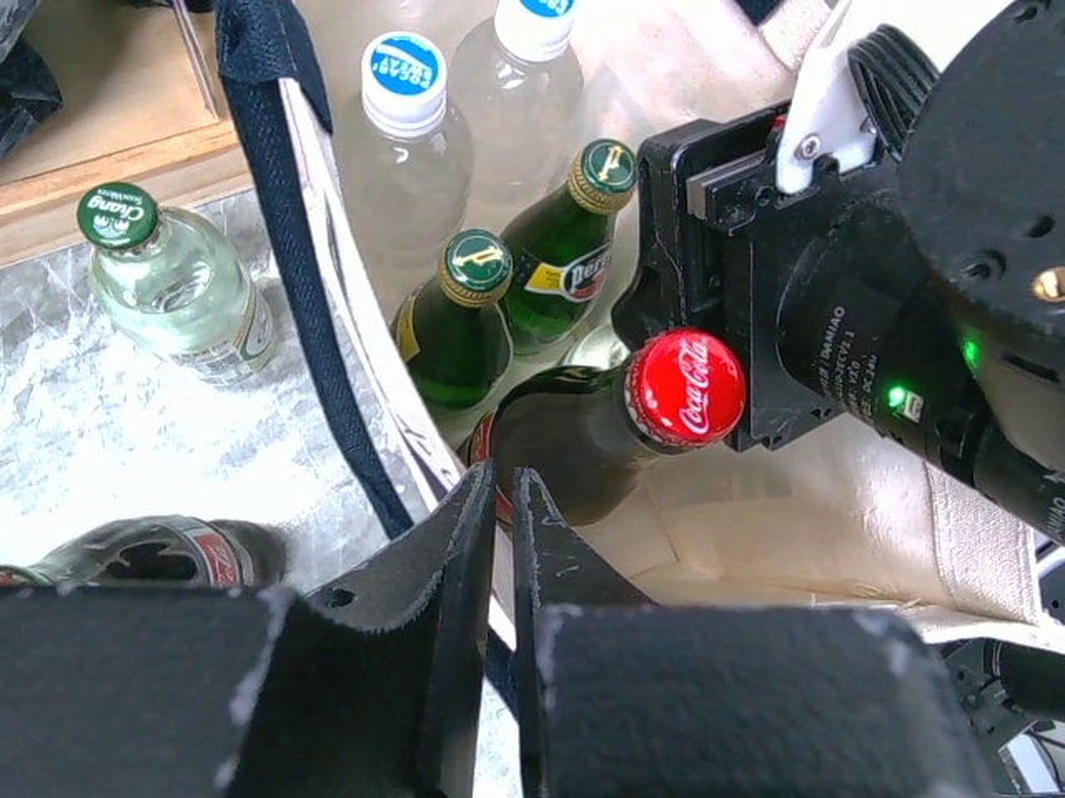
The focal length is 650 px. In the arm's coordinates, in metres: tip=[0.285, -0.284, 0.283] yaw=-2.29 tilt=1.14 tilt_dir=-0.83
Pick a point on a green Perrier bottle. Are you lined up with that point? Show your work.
Green Perrier bottle: pixel (559, 241)
Where the gripper would land, going straight down: (420, 533)
Offset right in the picture ≈ 0.047 m
Offset up in the picture ≈ 0.129 m
Picture right, in the arm's axes = (cos(yaw), sin(yaw)) = (cos(-2.29), sin(-2.29)) = (-0.659, -0.752)
Picture up, in the arm's axes = (-sin(yaw), cos(yaw)) = (0.752, -0.659)
Move = offset right × picture right + offset up × picture up = 0.047 × (-0.659, -0.752) + 0.129 × (0.752, -0.659) = (0.066, -0.120) m
Goal = tip + move = (0.285, -0.284) + (0.066, -0.120) = (0.351, -0.404) m
Length of the move = √(0.066² + (-0.120)²) = 0.137 m
Lined up (within 0.02 m)? 0.137 ≥ 0.02, so no
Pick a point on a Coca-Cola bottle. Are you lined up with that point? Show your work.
Coca-Cola bottle: pixel (589, 428)
Where the gripper would land, going straight down: (420, 533)
Offset right in the picture ≈ 0.030 m
Offset up in the picture ≈ 0.019 m
Picture right, in the arm's axes = (cos(yaw), sin(yaw)) = (cos(-2.29), sin(-2.29)) = (-0.659, -0.752)
Picture up, in the arm's axes = (-sin(yaw), cos(yaw)) = (0.752, -0.659)
Move = offset right × picture right + offset up × picture up = 0.030 × (-0.659, -0.752) + 0.019 × (0.752, -0.659) = (-0.005, -0.035) m
Goal = tip + move = (0.285, -0.284) + (-0.005, -0.035) = (0.280, -0.319) m
Length of the move = √((-0.005)² + (-0.035)²) = 0.035 m
Lined up (within 0.02 m)? 0.035 ≥ 0.02, so no
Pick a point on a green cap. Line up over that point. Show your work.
Green cap: pixel (117, 211)
Where the gripper would land, going straight down: (420, 533)
Offset right in the picture ≈ -0.130 m
Offset up in the picture ≈ 0.106 m
Picture right, in the arm's axes = (cos(yaw), sin(yaw)) = (cos(-2.29), sin(-2.29)) = (-0.659, -0.752)
Picture up, in the arm's axes = (-sin(yaw), cos(yaw)) = (0.752, -0.659)
Move = offset right × picture right + offset up × picture up = -0.130 × (-0.659, -0.752) + 0.106 × (0.752, -0.659) = (0.165, 0.028) m
Goal = tip + move = (0.285, -0.284) + (0.165, 0.028) = (0.450, -0.256) m
Length of the move = √(0.165² + 0.028²) = 0.167 m
Already lined up (within 0.02 m)? 0.167 ≥ 0.02, so no
